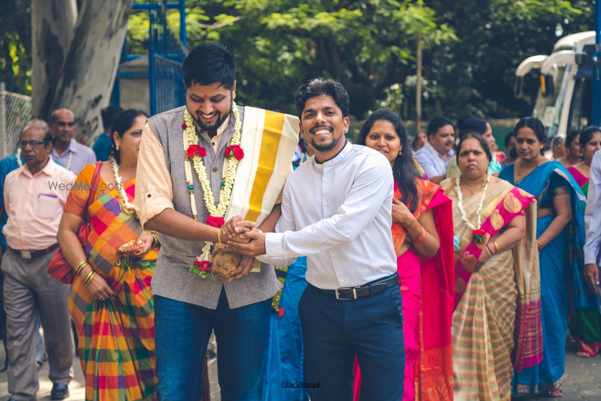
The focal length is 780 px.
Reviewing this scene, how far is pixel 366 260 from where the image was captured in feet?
11.4

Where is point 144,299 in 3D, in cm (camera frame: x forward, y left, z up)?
(471, 94, -59)

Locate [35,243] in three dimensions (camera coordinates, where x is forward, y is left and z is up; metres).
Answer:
(5.81, 1.97, -0.32)

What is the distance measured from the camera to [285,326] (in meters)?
4.91

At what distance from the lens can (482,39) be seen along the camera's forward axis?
2230cm

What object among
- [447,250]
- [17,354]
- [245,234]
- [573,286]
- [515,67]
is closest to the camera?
[245,234]

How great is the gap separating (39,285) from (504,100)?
20539 mm

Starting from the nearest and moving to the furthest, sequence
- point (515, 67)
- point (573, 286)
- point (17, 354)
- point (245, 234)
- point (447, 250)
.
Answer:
point (245, 234) → point (447, 250) → point (17, 354) → point (573, 286) → point (515, 67)

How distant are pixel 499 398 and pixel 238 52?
1447cm

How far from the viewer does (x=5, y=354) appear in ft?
22.1

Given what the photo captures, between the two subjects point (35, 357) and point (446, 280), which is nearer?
point (446, 280)

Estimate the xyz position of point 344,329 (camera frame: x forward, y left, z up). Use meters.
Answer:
(3.47, -0.20, -0.57)

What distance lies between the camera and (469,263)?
5.24m

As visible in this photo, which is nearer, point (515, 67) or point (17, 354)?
point (17, 354)

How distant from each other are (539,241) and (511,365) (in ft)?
3.88

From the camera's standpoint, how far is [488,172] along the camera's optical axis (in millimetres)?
5504

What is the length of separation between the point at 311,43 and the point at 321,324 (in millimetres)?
19227

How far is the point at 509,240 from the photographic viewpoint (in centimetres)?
527

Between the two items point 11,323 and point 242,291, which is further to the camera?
point 11,323

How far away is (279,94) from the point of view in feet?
75.2

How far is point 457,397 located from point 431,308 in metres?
0.86

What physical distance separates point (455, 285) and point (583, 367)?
214 centimetres

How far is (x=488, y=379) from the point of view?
5227 millimetres
